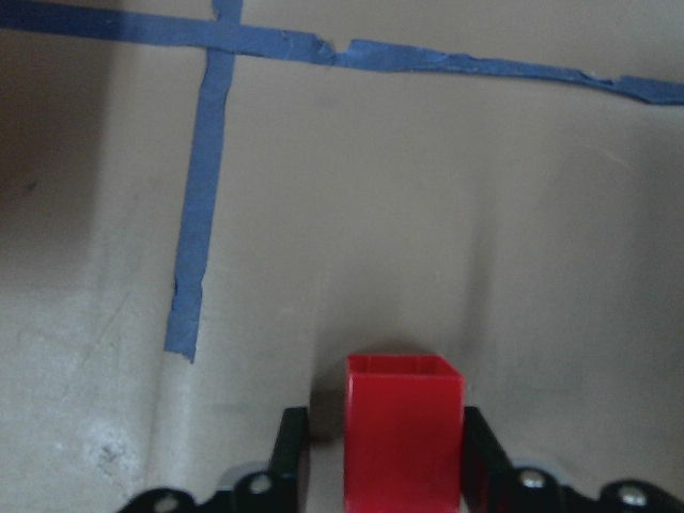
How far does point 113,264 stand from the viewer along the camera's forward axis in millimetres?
164

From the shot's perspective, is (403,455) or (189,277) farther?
(189,277)

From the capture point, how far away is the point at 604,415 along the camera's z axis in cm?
16.5

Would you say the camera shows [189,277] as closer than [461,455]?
No

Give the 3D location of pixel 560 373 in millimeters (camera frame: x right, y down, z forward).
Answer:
(72, 39, 165)

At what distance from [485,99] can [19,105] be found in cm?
15.5

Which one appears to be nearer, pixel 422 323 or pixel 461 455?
pixel 461 455

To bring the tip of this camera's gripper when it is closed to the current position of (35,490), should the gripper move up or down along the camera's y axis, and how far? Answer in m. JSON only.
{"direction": "down", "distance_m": 0.020}

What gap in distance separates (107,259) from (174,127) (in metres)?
0.049

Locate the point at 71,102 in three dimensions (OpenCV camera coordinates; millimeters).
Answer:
(-90, -51, 164)

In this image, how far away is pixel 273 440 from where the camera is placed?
6.45 inches

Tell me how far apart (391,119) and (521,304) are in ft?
0.246

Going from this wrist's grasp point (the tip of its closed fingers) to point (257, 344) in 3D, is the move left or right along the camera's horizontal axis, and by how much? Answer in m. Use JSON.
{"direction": "left", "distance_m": 0.041}

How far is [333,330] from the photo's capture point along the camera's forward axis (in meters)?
0.164

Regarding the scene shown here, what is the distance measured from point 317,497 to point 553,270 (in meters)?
0.108

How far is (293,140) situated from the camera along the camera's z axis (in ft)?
0.540

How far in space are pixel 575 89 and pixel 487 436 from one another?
0.380 feet

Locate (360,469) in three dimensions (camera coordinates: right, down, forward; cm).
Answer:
(0.4, 5.6, 13.0)

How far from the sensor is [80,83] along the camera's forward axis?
0.164 m

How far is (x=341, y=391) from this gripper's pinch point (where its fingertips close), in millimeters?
19

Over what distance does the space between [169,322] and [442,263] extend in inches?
3.64

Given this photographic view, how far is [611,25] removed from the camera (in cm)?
16.6

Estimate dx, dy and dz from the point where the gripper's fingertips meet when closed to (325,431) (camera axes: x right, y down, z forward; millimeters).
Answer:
(-18, 0, 4)

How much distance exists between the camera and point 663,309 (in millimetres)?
166

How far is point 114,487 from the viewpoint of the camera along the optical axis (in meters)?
0.163
